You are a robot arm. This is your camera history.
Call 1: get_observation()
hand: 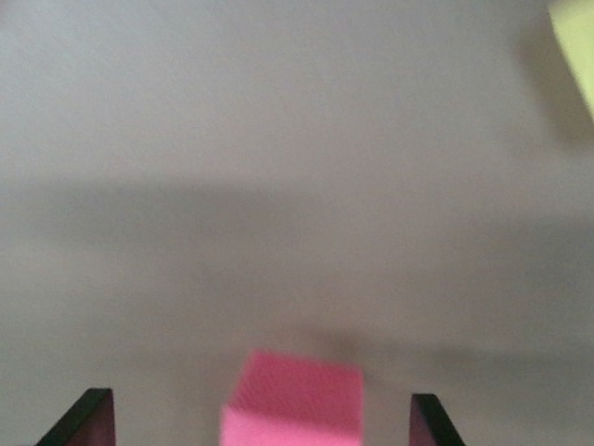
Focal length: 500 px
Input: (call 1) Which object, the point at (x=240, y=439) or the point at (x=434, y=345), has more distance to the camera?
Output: point at (x=434, y=345)
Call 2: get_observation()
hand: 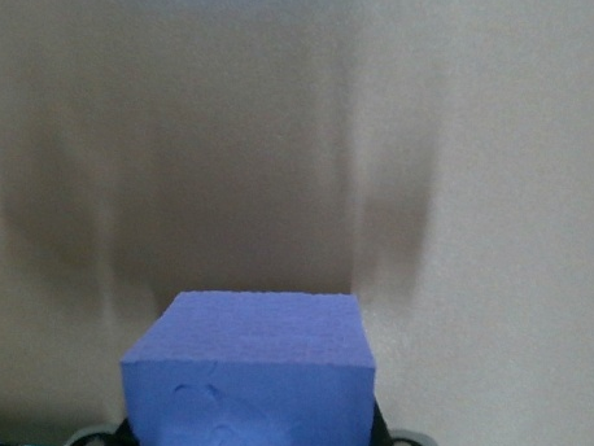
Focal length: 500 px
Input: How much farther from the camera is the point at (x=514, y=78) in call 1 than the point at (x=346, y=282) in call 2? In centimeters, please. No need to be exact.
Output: 5
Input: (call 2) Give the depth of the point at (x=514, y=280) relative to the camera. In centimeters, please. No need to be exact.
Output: 18
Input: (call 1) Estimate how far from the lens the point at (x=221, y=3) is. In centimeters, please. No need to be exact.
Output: 23
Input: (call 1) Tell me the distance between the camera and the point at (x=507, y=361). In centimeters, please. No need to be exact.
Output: 25
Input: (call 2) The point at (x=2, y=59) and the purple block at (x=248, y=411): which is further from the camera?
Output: point at (x=2, y=59)
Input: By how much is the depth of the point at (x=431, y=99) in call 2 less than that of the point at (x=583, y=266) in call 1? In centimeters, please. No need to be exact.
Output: 8
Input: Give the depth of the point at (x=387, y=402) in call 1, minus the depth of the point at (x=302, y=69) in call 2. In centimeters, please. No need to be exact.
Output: 11
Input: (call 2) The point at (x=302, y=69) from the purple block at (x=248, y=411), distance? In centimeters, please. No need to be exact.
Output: 10
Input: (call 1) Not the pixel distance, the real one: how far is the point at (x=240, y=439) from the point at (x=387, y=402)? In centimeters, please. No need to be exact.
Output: 9
